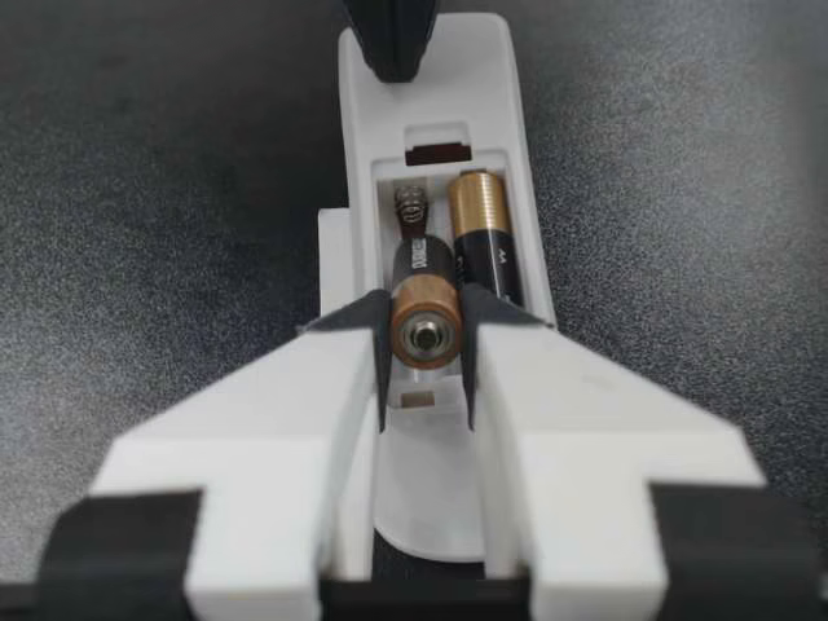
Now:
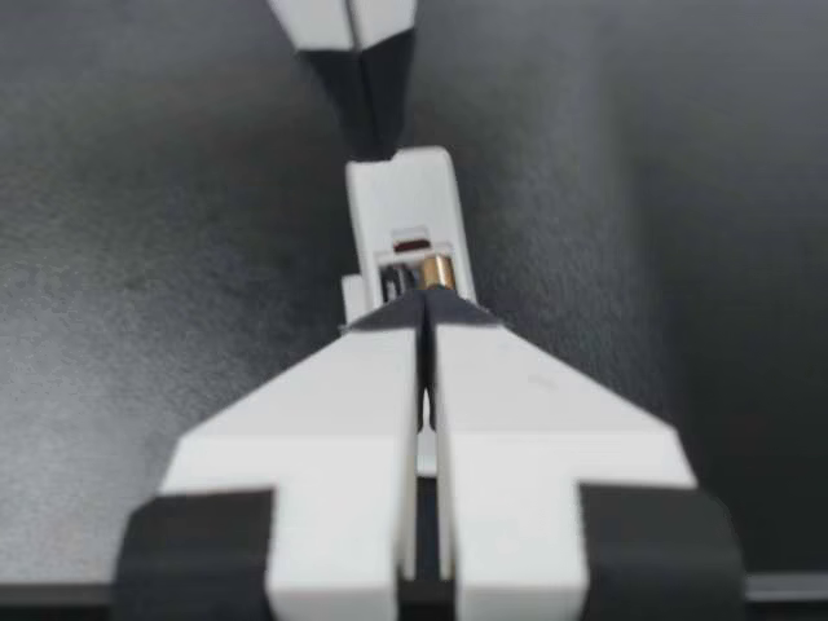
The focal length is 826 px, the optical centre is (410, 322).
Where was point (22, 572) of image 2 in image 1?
out of view
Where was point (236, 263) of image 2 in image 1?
[151, 178]
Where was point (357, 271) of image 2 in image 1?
[344, 199]
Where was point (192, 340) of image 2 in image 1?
[63, 295]
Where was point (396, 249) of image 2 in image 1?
[411, 157]
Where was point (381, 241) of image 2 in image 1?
[386, 142]
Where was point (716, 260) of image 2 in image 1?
out of view
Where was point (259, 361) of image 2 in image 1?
[169, 336]
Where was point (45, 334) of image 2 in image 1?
out of view
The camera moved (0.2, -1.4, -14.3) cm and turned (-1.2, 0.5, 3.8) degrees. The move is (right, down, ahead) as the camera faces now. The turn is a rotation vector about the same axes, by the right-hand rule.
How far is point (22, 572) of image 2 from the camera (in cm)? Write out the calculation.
Same point in image 1: out of view, so can't triangulate
Estimated depth ≈ 32.1 cm
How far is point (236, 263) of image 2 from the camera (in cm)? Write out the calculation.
Same point in image 1: (151, 178)
Lens distortion: small
Without the rotation = (151, 178) rotated by (1.2, -0.5, -3.8) degrees = (132, 178)
Shift in x = 132 - 236 = -104 px
Pixels from centre = 132 - 410 = -278 px
Depth = (focal length * move right - pixels from centre * move ahead) / shift = (826 * 0.2 - (-278) * (-14.3)) / (-104) = (165.2 - 3975.4) / (-104) = -3810.2 / (-104) = 36.6 cm
